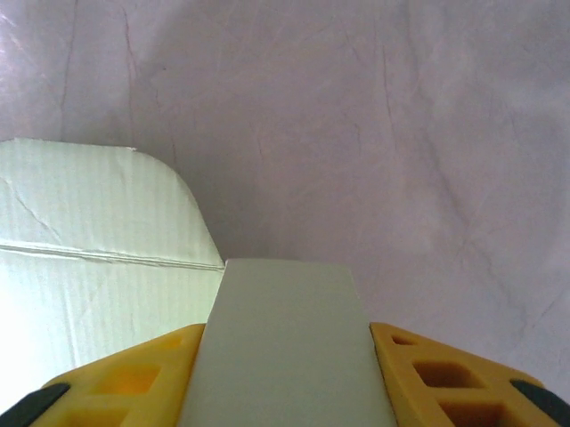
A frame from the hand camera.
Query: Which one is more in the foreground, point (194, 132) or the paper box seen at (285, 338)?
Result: The paper box seen at (285, 338).
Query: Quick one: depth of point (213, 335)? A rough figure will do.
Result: 9 centimeters.
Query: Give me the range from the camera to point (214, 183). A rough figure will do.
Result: 15 centimeters.
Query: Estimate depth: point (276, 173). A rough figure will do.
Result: 15 centimeters.
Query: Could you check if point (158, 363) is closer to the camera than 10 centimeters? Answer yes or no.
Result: Yes.
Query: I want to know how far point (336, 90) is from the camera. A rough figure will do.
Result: 14 centimeters.
